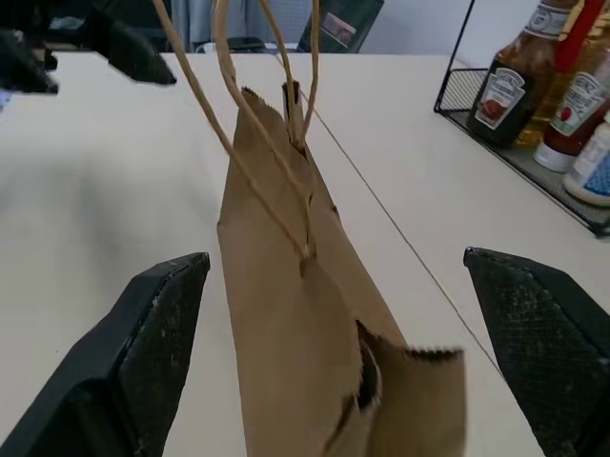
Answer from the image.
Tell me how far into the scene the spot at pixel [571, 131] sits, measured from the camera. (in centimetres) 43cm
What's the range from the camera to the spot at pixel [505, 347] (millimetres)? 83mm
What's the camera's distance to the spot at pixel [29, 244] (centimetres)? 29cm
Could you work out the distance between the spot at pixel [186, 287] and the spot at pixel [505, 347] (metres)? 0.07m
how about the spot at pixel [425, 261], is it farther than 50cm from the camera Nope
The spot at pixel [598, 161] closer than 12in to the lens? Nope
